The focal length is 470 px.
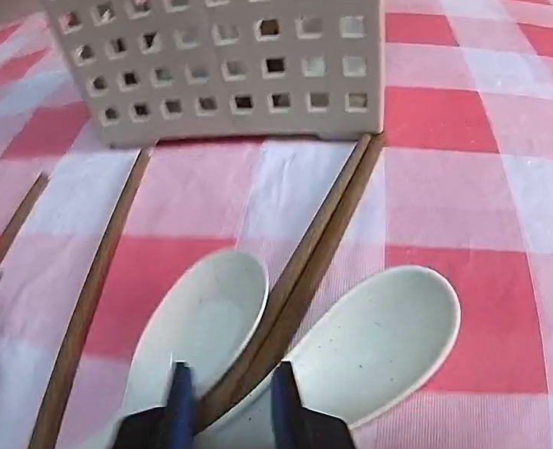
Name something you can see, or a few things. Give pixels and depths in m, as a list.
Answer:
- spoon (372, 341): 0.137 m

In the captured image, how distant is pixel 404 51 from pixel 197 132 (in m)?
0.149

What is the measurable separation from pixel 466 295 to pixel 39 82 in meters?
0.339

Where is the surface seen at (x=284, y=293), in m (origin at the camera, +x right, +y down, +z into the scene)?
(0.003, 0.024, 0.162)

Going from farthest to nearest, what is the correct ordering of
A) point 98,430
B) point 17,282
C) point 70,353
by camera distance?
point 17,282 → point 70,353 → point 98,430

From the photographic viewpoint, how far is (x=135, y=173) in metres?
0.217

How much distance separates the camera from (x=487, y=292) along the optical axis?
15.4cm

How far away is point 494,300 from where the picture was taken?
5.94 inches

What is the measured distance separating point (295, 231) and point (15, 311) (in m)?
0.120

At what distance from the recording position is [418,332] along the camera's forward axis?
5.44 inches

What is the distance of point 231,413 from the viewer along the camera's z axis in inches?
4.85

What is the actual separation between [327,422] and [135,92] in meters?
0.174

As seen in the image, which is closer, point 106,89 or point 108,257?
point 108,257

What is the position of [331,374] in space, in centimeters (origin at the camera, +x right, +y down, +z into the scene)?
(1.7, 4.4, 13.2)

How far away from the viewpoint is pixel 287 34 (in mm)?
179

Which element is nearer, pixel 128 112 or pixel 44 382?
pixel 44 382

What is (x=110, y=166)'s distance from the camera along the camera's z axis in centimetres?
23.1

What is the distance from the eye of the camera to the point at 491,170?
0.642 feet
